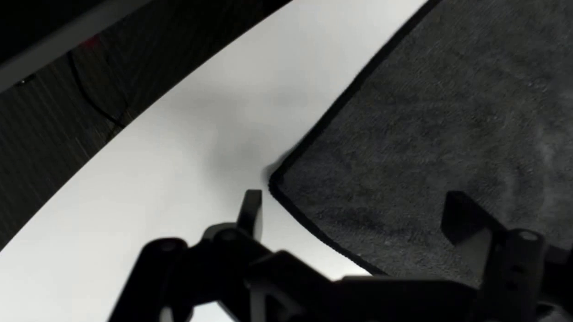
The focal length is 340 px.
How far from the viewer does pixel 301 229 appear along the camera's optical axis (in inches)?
8.94

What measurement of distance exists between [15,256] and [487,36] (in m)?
0.34

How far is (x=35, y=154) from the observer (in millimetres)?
1001

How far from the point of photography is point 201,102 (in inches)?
8.65

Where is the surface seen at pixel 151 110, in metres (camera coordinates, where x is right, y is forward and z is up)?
(-0.087, 0.219, 0.033)

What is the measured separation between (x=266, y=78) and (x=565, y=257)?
0.17m

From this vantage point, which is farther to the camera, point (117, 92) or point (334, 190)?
point (117, 92)

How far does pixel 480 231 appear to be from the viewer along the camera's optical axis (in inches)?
5.05

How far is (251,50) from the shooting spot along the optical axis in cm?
22.1

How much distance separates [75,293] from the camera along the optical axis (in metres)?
0.22

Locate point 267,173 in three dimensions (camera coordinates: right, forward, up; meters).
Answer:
(-0.013, 0.224, -0.008)

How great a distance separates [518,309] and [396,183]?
157 mm

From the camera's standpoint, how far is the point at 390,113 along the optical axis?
227 mm

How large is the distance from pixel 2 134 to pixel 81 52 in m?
0.34

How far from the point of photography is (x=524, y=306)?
0.08m

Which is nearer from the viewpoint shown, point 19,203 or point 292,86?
point 292,86

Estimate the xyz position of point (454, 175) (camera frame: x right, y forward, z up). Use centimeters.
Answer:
(11.5, 23.1, -1.0)

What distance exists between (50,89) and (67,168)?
0.23 m

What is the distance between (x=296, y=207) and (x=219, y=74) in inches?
3.98

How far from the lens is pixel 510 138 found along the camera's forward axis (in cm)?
23.2

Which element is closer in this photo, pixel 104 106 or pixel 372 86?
pixel 372 86
